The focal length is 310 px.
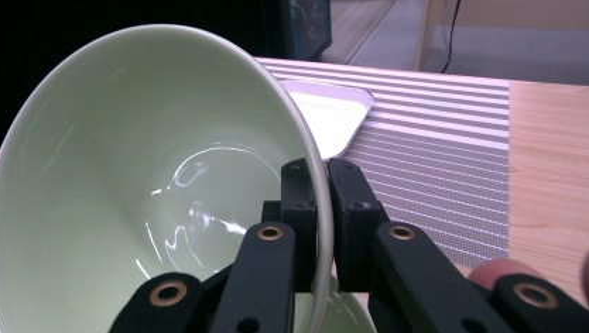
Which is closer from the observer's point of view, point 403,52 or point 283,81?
point 283,81

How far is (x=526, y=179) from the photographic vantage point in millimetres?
287

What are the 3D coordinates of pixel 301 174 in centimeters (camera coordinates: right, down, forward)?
(0.2, 0.2, 9.0)

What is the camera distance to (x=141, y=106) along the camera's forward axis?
0.435ft

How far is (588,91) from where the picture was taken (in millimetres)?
375

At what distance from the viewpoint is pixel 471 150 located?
32.3cm

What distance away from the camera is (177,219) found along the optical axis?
0.154 metres

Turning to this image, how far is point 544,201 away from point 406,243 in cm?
28.1

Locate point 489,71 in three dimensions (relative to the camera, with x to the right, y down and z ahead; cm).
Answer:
(111.9, -54.8, 175.5)

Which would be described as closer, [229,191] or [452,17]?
[229,191]

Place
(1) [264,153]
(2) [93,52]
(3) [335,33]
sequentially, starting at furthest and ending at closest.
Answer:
(3) [335,33]
(1) [264,153]
(2) [93,52]

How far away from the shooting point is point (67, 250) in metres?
0.122

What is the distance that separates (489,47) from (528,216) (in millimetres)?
2163

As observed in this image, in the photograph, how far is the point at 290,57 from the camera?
163.1cm

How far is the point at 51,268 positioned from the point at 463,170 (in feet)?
1.064

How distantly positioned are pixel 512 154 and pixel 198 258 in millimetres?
318

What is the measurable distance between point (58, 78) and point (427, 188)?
11.25 inches

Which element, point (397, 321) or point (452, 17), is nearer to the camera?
point (397, 321)

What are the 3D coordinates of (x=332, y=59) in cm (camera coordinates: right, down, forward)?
(25.1, -70.3, 202.4)

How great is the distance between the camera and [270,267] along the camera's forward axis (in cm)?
5.9

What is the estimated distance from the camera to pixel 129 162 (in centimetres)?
14.2

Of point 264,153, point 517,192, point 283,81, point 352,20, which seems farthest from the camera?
point 352,20
